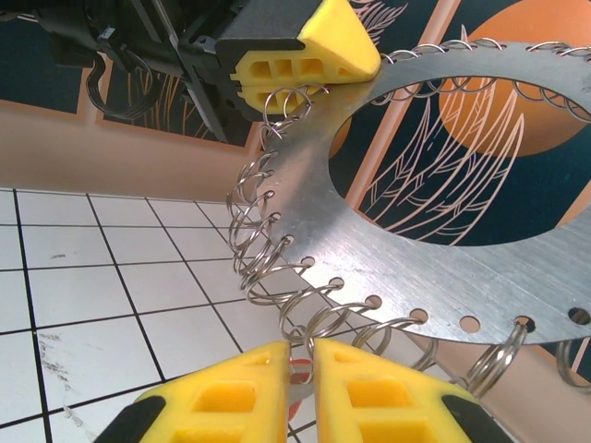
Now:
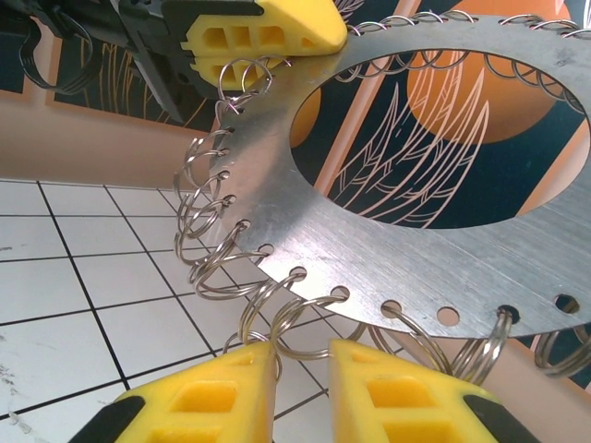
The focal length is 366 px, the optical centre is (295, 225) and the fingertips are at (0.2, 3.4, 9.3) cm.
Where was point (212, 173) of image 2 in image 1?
[260, 193]
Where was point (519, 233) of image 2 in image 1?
[538, 251]
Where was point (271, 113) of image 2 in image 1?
[310, 137]
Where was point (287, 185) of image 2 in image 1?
[326, 204]
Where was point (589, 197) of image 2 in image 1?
out of view
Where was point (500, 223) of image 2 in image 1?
[520, 242]
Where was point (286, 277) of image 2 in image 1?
[325, 285]
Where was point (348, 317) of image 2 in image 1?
[381, 323]
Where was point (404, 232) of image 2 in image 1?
[431, 248]
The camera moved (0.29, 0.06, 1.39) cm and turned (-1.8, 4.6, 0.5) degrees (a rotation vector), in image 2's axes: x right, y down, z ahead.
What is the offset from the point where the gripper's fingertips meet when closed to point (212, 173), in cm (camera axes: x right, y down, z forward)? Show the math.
Match in image 1: (260, 193)
Lens distortion: small
Without the rotation = (260, 193) rotated by (1.8, -4.6, -0.5) degrees = (230, 181)
Parallax in x = 230 − 212 = 18 px
Pixels from centre = 230 − 295 = -65 px
Depth = (focal length × move right − pixels from centre × move ahead) ÷ parallax = (366 × 0.29 − (-65) × 1.39) ÷ 18 = (106.14 − (-90.35)) ÷ 18 = 196.49 ÷ 18 = 10.9 cm
Right of the camera = (x − centre x) × depth ÷ focal length = (212 − 295) × 10.9 ÷ 366 = -2.5 cm
Down from the camera = (y − centre y) × depth ÷ focal length = (173 − 225) × 10.9 ÷ 366 = -1.5 cm
From the fingertips = (right, down, depth) − fingertips = (-2.5, -1.5, 10.9) − (0.2, 3.4, 9.3) = (-2.7, -4.9, 1.6) cm
Would the fingertips close on that exact spot? no
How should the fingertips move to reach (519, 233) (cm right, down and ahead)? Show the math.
Match in image 1: (538, 251)
Lens distortion: small
Without the rotation = (538, 251) rotated by (1.8, -4.6, -0.5) degrees = (498, 237)
Parallax in x = 498 − 519 = -21 px
Pixels from centre = 498 − 295 = 203 px
Depth = (focal length × move right − pixels from centre × move ahead) ÷ parallax = (366 × 0.29 − 203 × 1.39) ÷ (-21) = (106.14 − 282.17) ÷ (-21) = -176.03 ÷ (-21) = 8.4 cm
Right of the camera = (x − centre x) × depth ÷ focal length = (519 − 295) × 8.4 ÷ 366 = 5.1 cm
Down from the camera = (y − centre y) × depth ÷ focal length = (233 − 225) × 8.4 ÷ 366 = 0.2 cm
From the fingertips = (right, down, depth) − fingertips = (5.1, 0.2, 8.4) − (0.2, 3.4, 9.3) = (4.9, -3.2, -0.9) cm
Would the fingertips close on that exact spot? no
